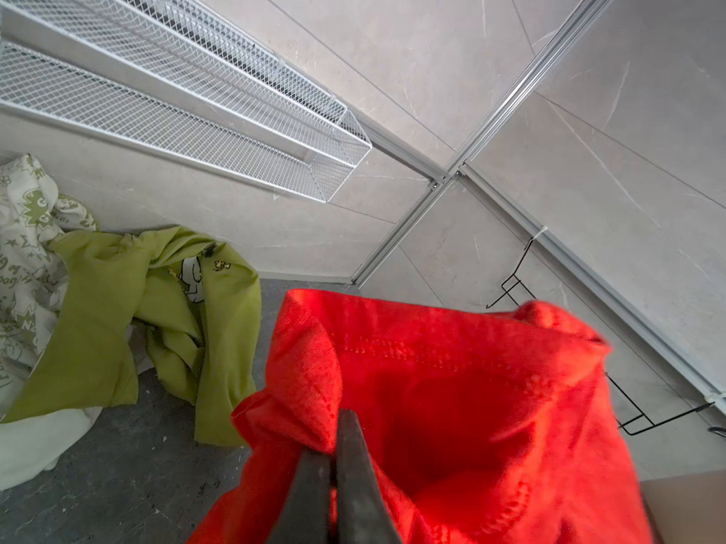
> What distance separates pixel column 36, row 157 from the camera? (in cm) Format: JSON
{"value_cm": 37.1}
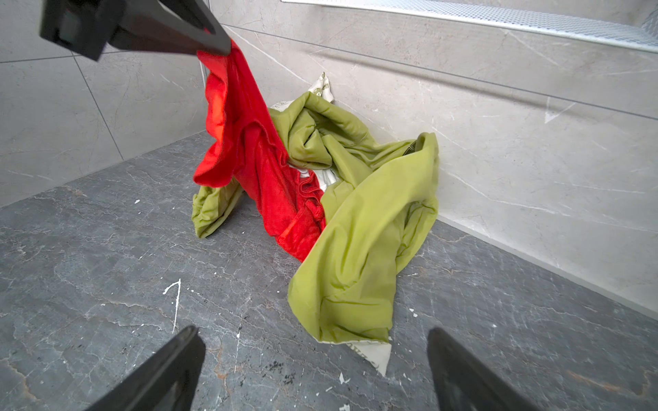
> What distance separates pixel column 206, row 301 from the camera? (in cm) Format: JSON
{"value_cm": 30.4}
